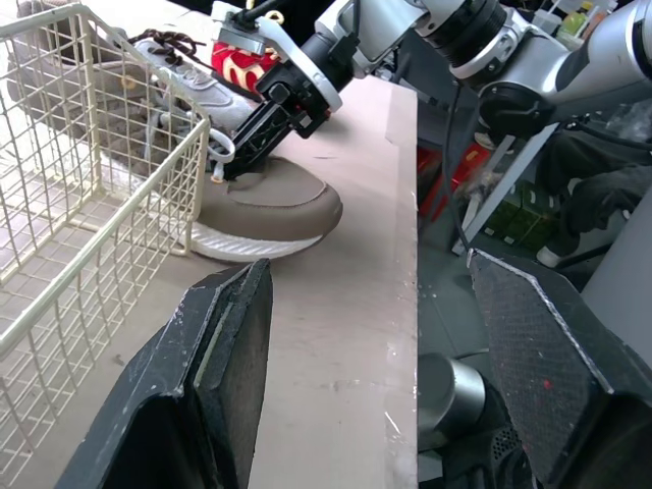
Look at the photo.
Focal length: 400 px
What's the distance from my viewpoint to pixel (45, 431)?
18.1 cm
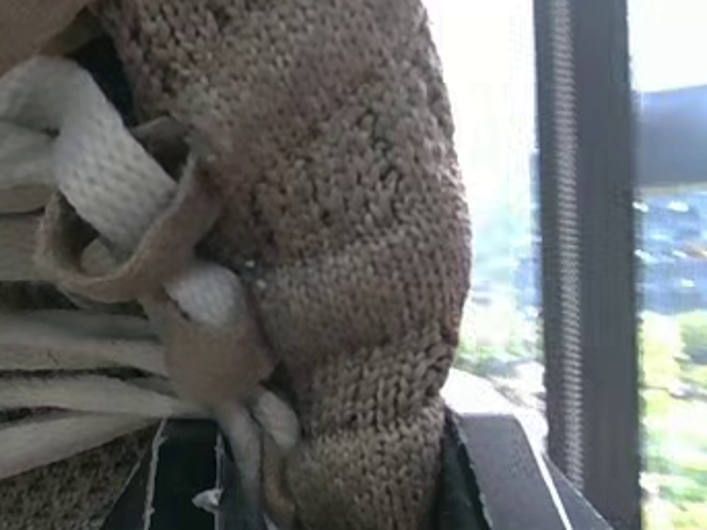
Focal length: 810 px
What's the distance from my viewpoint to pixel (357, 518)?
7.7 cm
